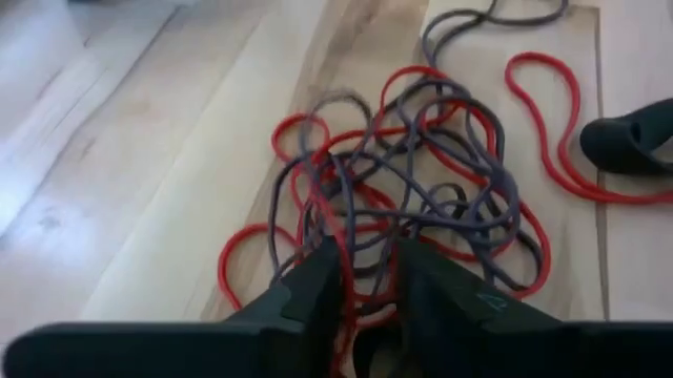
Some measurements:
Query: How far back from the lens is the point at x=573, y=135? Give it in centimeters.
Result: 14.2
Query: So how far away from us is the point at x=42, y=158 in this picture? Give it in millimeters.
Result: 156
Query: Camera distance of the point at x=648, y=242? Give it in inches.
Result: 4.7
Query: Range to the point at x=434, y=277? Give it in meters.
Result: 0.076
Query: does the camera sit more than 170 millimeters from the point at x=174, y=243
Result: no
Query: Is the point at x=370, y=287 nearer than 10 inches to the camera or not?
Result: yes
